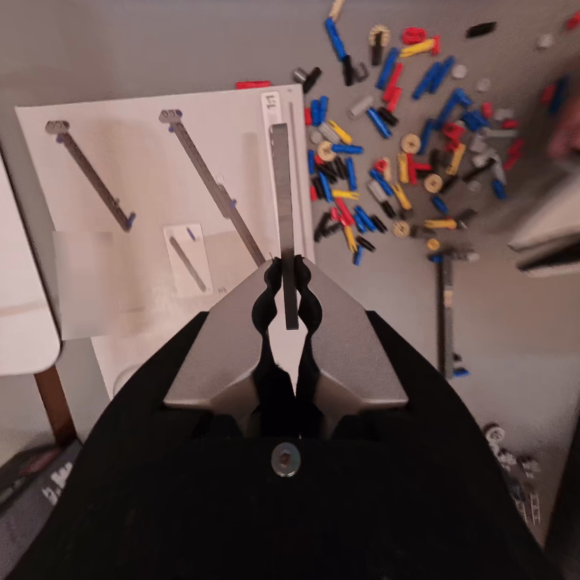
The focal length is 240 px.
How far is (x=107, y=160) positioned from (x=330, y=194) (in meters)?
0.162

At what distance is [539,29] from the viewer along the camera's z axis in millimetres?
170

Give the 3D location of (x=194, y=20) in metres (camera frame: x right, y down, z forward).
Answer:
(-0.063, -0.178, 0.161)

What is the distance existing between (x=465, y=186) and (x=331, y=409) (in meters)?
0.212

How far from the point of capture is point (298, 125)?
17.4 cm

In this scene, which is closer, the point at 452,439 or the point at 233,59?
the point at 452,439

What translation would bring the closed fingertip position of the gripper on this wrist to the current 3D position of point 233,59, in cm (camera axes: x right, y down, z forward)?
(-3.8, -14.4, 1.4)

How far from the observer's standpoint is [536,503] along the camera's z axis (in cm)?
26.8

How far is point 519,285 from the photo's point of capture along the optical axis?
0.215 metres

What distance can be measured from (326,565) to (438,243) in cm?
21.8

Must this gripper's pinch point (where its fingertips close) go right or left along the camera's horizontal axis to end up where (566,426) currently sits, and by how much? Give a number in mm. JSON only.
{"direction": "right", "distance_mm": 288}

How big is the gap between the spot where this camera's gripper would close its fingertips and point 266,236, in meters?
0.051

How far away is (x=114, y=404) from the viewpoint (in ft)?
0.208

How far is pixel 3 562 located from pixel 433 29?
0.462 m

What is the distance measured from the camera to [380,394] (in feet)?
0.218

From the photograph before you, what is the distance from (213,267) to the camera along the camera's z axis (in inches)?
7.68

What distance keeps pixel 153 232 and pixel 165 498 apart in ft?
0.603

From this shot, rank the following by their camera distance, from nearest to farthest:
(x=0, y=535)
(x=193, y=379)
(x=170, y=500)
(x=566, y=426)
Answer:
(x=170, y=500), (x=193, y=379), (x=0, y=535), (x=566, y=426)

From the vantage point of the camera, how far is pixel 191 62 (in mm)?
166

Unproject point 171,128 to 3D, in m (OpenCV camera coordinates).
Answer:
(-0.084, -0.114, 0.171)

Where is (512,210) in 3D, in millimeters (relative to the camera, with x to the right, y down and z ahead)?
(182, -65, 199)

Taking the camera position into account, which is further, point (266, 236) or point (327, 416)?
point (266, 236)

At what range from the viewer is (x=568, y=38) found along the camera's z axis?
0.566 ft

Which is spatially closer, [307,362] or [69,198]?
[307,362]

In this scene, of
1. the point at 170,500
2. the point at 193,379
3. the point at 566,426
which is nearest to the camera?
the point at 170,500

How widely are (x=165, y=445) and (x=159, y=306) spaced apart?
16.6 centimetres

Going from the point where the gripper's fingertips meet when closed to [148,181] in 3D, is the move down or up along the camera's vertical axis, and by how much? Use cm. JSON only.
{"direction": "up", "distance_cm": 6.5}
